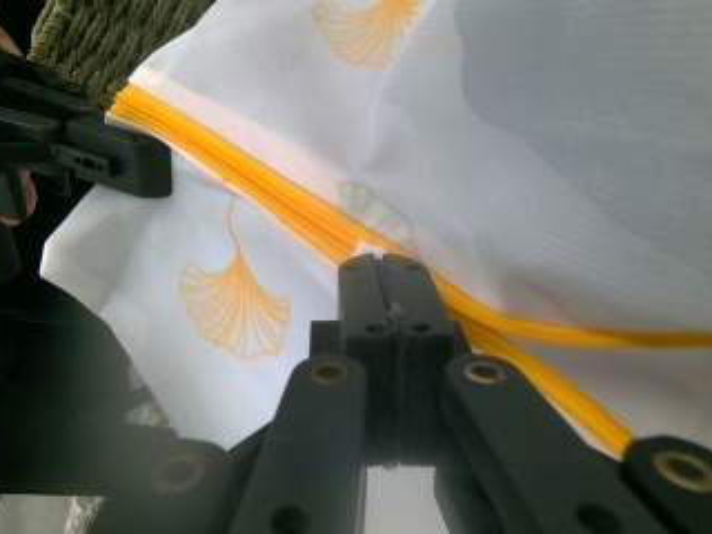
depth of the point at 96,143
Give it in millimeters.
177 mm

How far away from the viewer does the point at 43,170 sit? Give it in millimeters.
181 mm

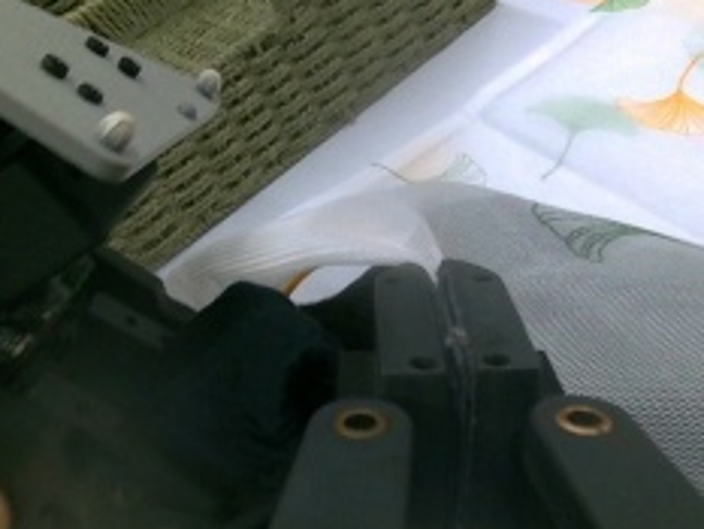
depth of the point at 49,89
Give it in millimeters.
107 mm

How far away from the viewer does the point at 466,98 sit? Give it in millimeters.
355 mm

